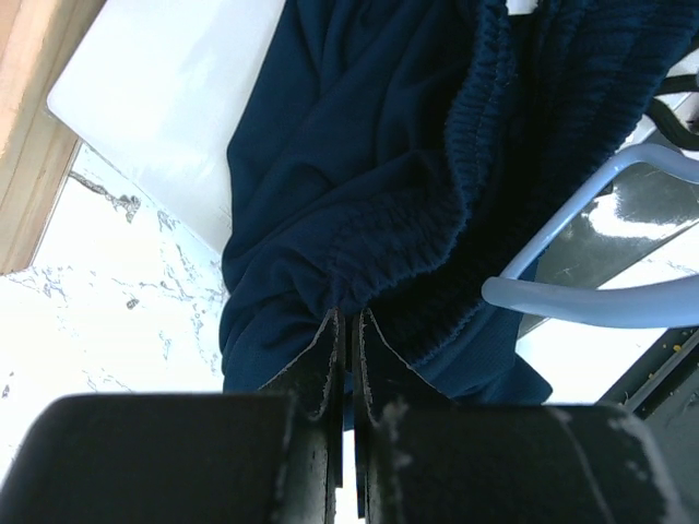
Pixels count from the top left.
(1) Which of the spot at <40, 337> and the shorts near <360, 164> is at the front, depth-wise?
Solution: The shorts near <360, 164>.
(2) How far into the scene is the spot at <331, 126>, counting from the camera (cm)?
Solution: 18.6 cm.
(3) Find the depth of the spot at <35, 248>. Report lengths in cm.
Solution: 27.7 cm.
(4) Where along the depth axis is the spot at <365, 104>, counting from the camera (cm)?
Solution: 18.4 cm.
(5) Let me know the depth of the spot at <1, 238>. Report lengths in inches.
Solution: 9.7 in.
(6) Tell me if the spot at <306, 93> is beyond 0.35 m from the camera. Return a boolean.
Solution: False
